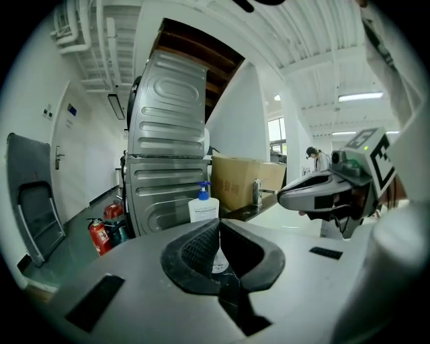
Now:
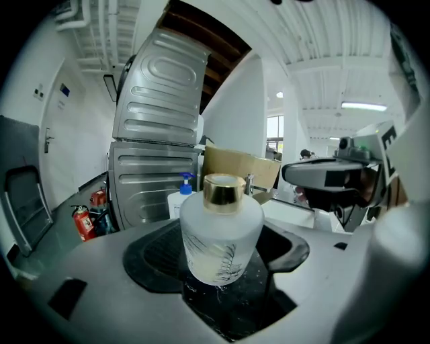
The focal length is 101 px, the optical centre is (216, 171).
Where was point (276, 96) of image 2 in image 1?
[274, 99]
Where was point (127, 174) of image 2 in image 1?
[143, 187]
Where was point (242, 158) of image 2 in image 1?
[248, 165]
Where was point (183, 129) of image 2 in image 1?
[191, 143]
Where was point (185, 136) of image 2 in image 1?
[194, 149]
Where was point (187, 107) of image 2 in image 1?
[193, 123]
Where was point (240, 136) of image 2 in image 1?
[244, 143]
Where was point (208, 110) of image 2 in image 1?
[211, 121]
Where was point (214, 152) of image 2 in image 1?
[221, 161]
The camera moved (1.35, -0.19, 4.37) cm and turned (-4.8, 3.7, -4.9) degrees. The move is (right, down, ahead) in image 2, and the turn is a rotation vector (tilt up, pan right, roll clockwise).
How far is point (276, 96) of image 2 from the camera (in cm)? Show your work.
In image 1: (274, 99)
Lens distortion: too large to triangulate
Depth by eye ≈ 351.8 cm
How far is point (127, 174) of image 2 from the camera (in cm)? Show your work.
In image 1: (143, 187)
Lens distortion: too large to triangulate
Depth by eye ≈ 40.4 cm
